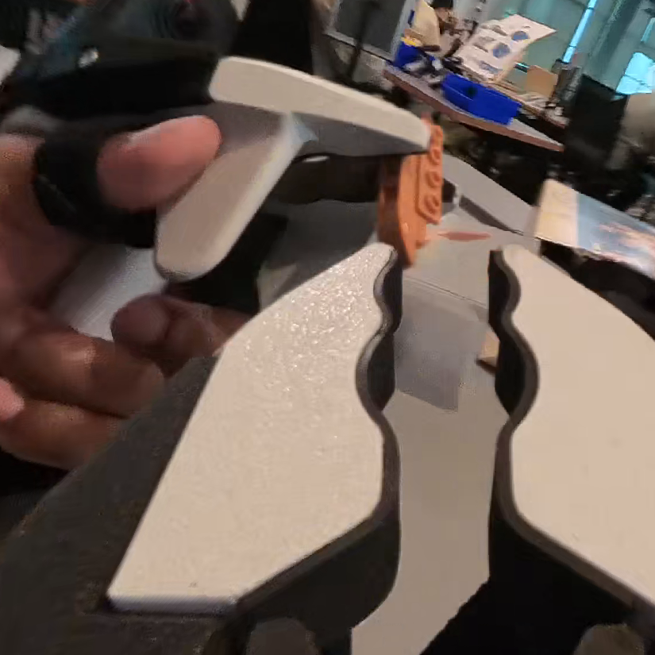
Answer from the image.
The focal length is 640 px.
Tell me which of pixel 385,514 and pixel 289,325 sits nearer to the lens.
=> It's pixel 385,514.
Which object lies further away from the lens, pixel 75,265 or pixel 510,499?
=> Pixel 75,265 is farther.
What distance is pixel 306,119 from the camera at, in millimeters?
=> Its depth is about 157 millimetres.
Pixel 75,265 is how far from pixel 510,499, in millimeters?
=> About 170 millimetres.
